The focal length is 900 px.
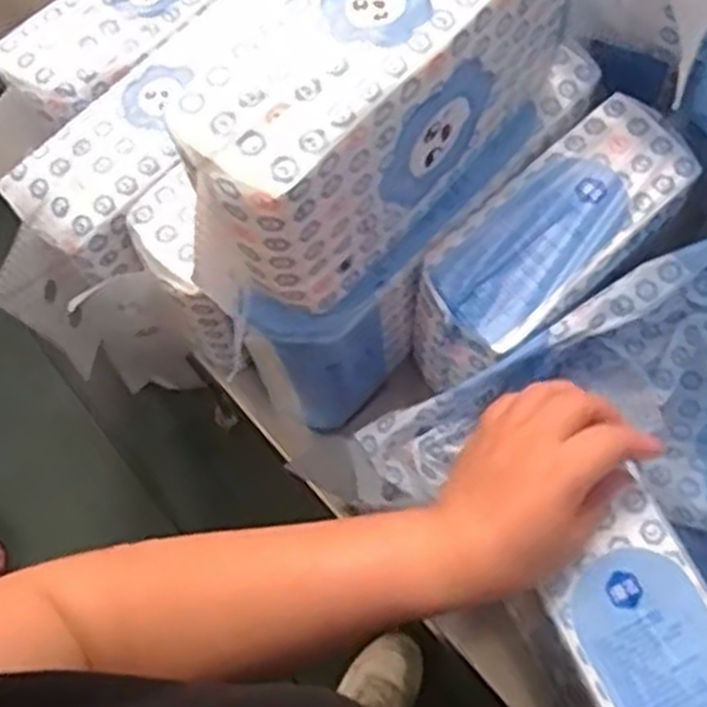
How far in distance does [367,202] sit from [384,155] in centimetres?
3.4

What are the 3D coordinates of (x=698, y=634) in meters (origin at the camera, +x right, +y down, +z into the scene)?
(0.193, 0.157, 0.497)

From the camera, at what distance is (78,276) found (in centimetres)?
64.3

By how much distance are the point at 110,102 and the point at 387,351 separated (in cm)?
26.3

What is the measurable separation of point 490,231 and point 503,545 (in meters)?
0.225

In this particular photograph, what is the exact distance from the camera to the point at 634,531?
0.519 metres

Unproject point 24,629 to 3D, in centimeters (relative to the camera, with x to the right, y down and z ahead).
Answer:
(-14.7, 12.4, 42.2)

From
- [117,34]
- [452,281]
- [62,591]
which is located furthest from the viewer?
[117,34]

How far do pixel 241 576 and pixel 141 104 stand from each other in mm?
342

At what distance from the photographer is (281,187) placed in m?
0.444

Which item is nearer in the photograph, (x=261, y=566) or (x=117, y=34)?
(x=261, y=566)

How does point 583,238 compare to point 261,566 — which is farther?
point 583,238

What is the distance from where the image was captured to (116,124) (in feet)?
2.048

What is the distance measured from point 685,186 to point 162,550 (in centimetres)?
40.8

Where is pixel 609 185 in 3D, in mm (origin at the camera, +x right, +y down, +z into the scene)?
(174, -115, 599)

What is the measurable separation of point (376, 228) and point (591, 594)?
0.250 meters

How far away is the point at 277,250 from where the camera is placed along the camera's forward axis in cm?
49.2

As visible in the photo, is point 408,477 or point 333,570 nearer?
point 333,570

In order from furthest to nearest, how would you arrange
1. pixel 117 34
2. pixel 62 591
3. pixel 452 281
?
pixel 117 34, pixel 452 281, pixel 62 591

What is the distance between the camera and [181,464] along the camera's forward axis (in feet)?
4.666

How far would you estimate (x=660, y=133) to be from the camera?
23.95 inches

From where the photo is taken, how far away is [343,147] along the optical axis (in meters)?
0.458

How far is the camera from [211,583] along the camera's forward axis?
0.459 meters
